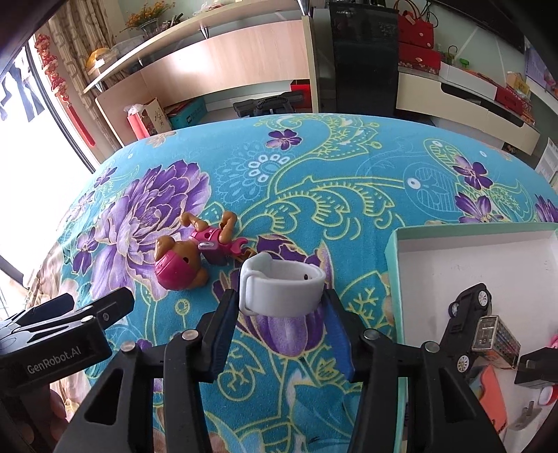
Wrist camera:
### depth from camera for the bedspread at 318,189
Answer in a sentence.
Relative to the camera, the bedspread at 318,189 sits at a depth of 194 mm.

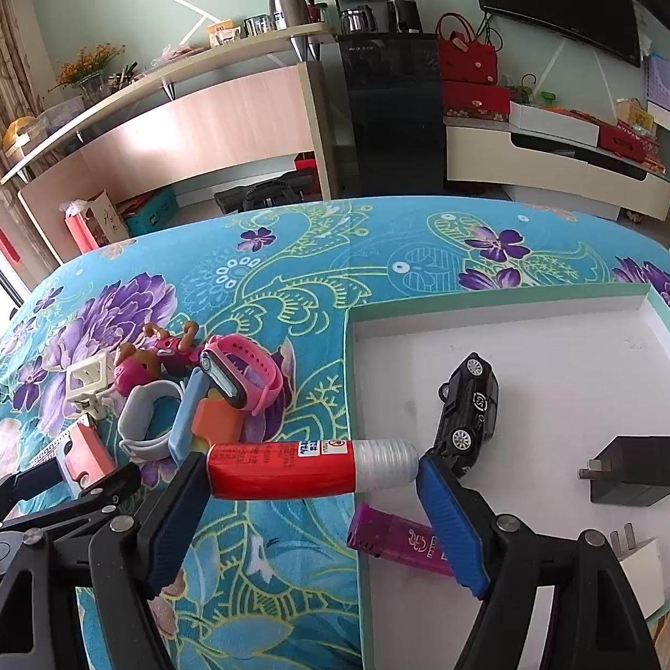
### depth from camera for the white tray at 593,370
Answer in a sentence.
Relative to the camera, the white tray at 593,370 sits at a depth of 174 mm.

